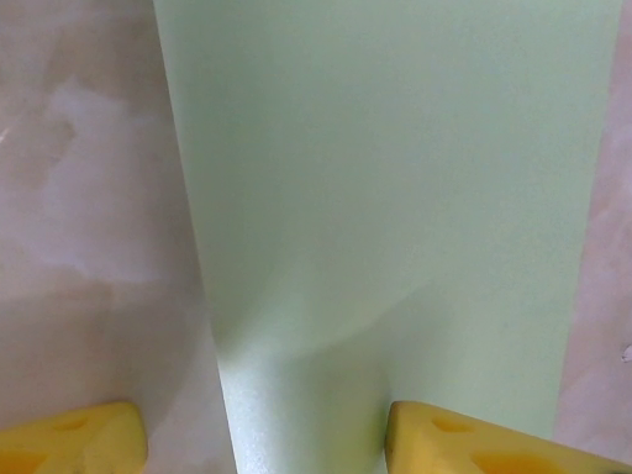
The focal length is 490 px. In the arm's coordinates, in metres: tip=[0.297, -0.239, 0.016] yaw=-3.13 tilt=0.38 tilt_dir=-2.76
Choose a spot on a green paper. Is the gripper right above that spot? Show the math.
Green paper: pixel (390, 106)
Spot straight below the gripper: (258, 423)
Gap right in the picture ≈ 0.024 m
Gap up in the picture ≈ 0.059 m
Picture right, in the arm's axes = (cos(yaw), sin(yaw)) = (cos(-3.13), sin(-3.13)) = (-1.000, -0.012)
Picture up, in the arm's axes = (-sin(yaw), cos(yaw)) = (0.012, -1.000)
Move = gap right × picture right + gap up × picture up = 0.024 × (-1.000, -0.012) + 0.059 × (0.012, -1.000) = (-0.023, -0.059) m
Target = tip + move = (0.297, -0.239) + (-0.023, -0.059) = (0.274, -0.298) m
Distance to move = √((-0.023)² + (-0.059)²) = 0.063 m
Lined up (within 0.02 m)? 0.063 ≥ 0.02, so no
